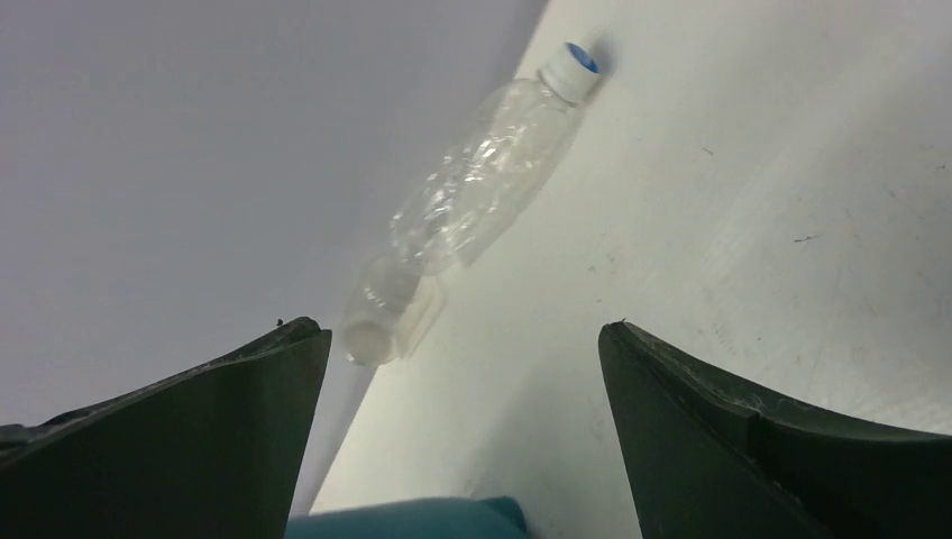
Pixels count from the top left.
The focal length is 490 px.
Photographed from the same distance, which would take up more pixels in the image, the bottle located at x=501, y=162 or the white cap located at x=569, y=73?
the bottle

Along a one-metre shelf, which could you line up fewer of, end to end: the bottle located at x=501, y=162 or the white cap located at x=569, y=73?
the bottle

